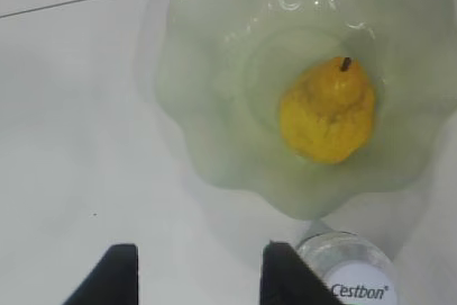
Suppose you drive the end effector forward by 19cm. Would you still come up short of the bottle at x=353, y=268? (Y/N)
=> N
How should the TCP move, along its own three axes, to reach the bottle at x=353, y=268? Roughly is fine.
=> It's 0.07m to the right, 0.07m down and 0.10m forward in the gripper's frame.
